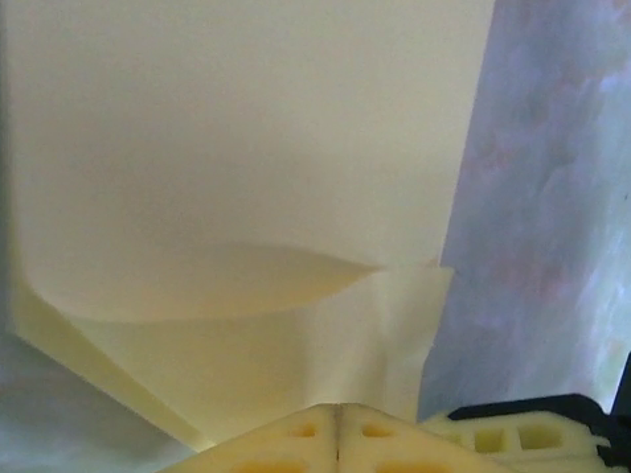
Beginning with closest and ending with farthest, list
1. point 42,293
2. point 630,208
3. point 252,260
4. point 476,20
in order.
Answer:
point 42,293
point 252,260
point 476,20
point 630,208

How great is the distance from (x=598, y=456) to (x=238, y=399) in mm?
81

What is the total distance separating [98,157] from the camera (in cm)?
7.4

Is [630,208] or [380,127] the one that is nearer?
[380,127]

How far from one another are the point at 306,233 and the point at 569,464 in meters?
0.078

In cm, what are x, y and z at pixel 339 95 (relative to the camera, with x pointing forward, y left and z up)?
(10.2, -0.5, 2.8)

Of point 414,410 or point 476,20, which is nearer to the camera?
point 476,20

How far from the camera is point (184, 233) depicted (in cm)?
8.6

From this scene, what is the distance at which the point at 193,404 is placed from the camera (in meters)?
0.096

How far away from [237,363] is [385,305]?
43mm

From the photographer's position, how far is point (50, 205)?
72 mm

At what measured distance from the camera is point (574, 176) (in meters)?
0.187

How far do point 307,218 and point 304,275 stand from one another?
0.012 metres

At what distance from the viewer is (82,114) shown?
72 mm

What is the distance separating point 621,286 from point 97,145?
0.873ft

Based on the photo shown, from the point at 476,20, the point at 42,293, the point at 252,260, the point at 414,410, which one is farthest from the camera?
the point at 414,410

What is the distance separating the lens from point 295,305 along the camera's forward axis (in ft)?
0.353

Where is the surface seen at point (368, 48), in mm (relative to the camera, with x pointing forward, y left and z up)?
(104, -11, 38)

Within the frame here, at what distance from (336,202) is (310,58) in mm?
29

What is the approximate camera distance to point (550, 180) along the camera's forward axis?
174 millimetres

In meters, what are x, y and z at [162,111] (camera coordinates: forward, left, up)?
(0.079, 0.023, 0.019)

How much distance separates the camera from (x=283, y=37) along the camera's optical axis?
0.090 meters

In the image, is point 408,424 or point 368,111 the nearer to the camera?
point 408,424
